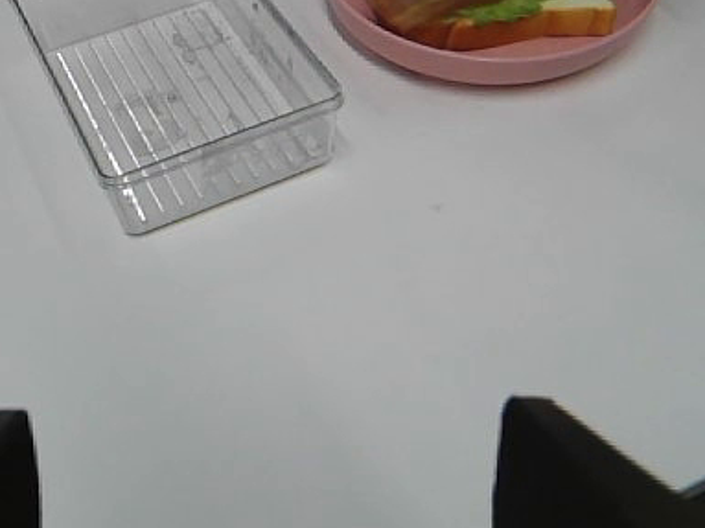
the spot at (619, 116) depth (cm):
53
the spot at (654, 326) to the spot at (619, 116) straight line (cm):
14
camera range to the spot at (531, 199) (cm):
49
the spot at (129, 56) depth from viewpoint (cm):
56
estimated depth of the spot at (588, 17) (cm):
55
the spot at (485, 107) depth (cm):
53
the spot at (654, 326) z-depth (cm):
44
